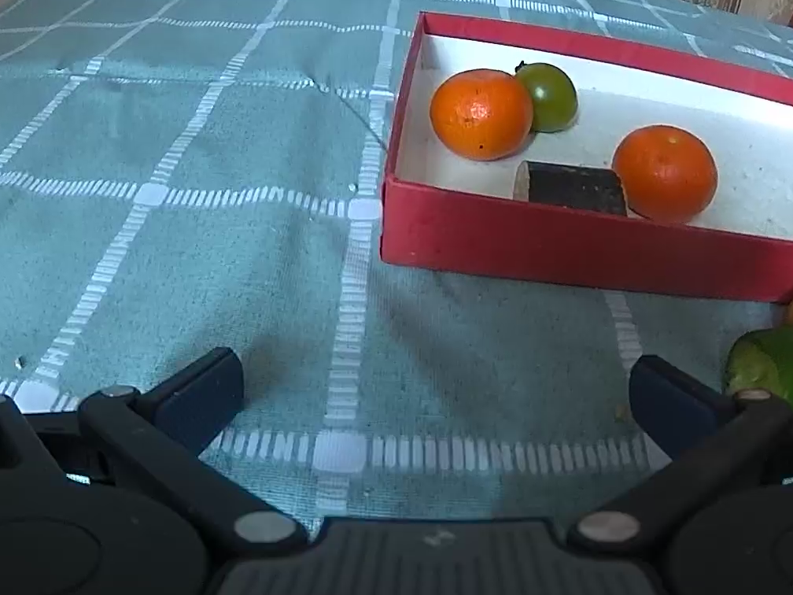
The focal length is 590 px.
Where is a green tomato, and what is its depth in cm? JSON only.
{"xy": [551, 89], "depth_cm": 27.6}
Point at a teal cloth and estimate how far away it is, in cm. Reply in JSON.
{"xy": [127, 175], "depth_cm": 22.6}
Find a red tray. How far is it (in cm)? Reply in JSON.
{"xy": [769, 131], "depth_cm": 34.3}
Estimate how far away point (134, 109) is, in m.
0.272
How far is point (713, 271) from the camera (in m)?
0.193
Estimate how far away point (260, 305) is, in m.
0.177
